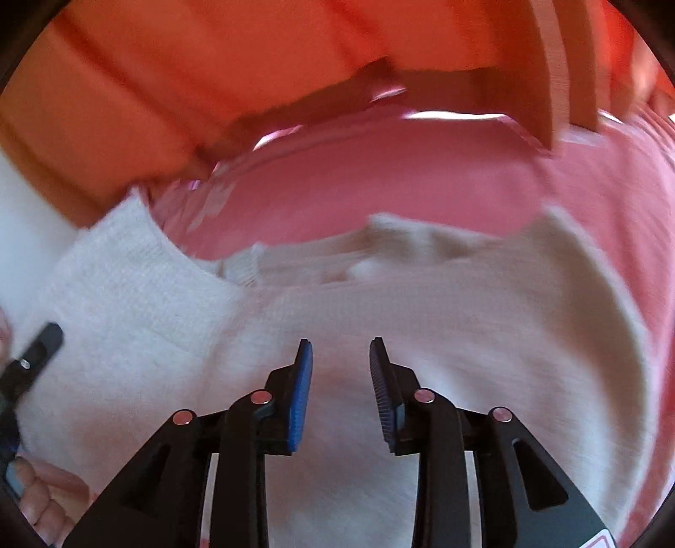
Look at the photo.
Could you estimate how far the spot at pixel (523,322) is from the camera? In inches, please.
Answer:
5.1 inches
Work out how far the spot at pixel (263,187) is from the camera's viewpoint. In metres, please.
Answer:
0.353 metres
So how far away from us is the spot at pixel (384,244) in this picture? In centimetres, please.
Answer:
21.0 centimetres
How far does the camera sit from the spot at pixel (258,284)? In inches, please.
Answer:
9.8 inches
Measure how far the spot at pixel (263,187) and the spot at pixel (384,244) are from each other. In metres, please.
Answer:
0.231 metres
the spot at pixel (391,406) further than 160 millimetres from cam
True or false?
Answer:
false
